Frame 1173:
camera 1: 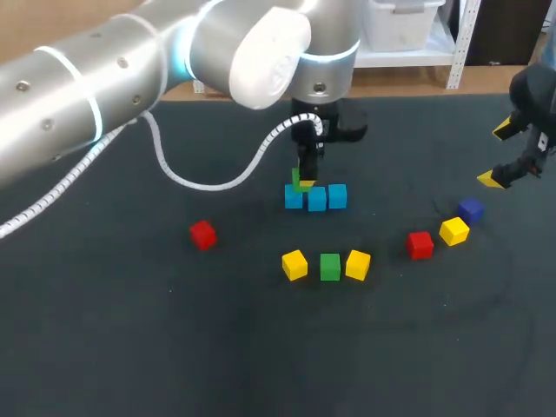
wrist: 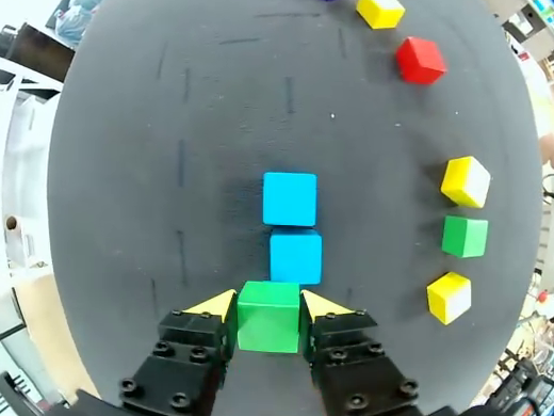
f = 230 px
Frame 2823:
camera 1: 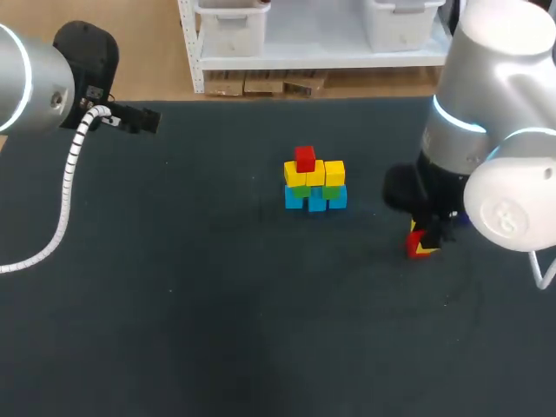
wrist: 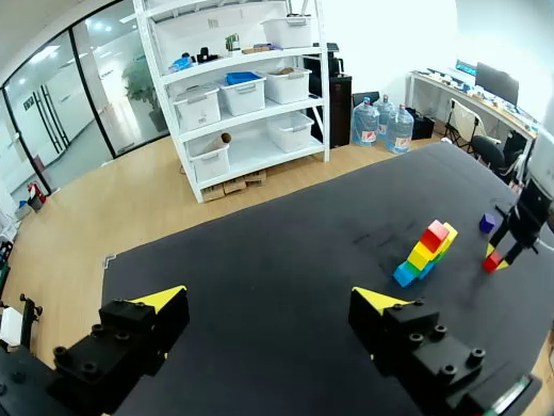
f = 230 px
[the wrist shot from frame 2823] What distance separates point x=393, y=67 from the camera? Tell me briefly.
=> Point x=393, y=67 is at a depth of 76.2 inches.
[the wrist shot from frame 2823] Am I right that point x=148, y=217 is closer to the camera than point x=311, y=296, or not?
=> no
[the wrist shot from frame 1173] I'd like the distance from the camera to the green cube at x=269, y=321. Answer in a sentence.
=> The image puts the green cube at x=269, y=321 at a depth of 3.9 inches.
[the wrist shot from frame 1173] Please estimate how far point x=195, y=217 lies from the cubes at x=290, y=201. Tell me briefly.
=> Straight-line distance, point x=195, y=217 to the cubes at x=290, y=201: 3.0 inches.
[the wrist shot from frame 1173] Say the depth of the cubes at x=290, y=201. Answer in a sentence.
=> The cubes at x=290, y=201 lie at roughly 5.0 inches from the camera.
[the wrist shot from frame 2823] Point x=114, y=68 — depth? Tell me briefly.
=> The camera sees point x=114, y=68 at a depth of 70.2 inches.
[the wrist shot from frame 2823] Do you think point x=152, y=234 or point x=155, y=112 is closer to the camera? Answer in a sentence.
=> Of point x=152, y=234 and point x=155, y=112, nearest the camera position is point x=152, y=234.
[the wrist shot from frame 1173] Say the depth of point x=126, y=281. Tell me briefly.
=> The distance between the lens and point x=126, y=281 is 6.6 inches.
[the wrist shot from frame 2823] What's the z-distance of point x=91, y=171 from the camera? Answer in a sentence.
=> Seen from the camera, point x=91, y=171 lies at a depth of 92.4 inches.
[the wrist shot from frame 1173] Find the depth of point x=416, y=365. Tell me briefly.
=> From the lens, point x=416, y=365 is about 6.2 inches away.
